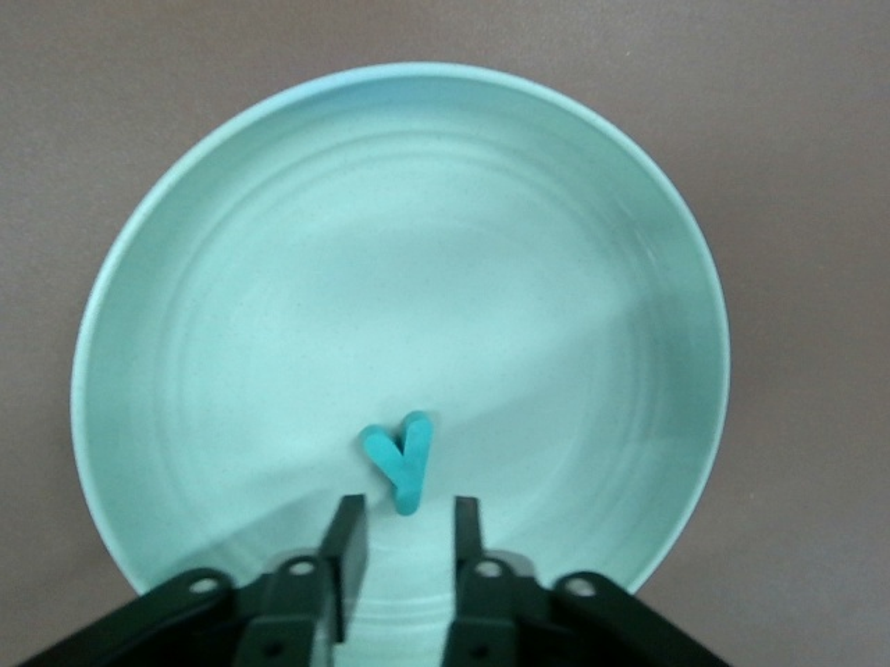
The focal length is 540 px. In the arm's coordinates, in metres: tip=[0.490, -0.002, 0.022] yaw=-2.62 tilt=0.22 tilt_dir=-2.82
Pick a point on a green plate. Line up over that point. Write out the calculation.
Green plate: pixel (167, 278)
Going straight down, the gripper lands at: (404, 504)
Error right in the picture: about -0.065 m
Error up in the picture: about 0.078 m
Picture right, in the arm's axes = (cos(yaw), sin(yaw)) = (cos(-2.62), sin(-2.62)) = (-0.867, -0.498)
Picture up, in the arm's axes = (-sin(yaw), cos(yaw)) = (0.498, -0.867)
Move = error right * picture right + error up * picture up = -0.065 * (-0.867, -0.498) + 0.078 * (0.498, -0.867) = (0.095, -0.035) m
New position = tip + move = (0.490, -0.002) + (0.095, -0.035) = (0.585, -0.037) m
Distance to move = sqrt(0.095^2 + (-0.035)^2) = 0.101 m
Already lined up (within 0.02 m)? 0.101 >= 0.02, so no
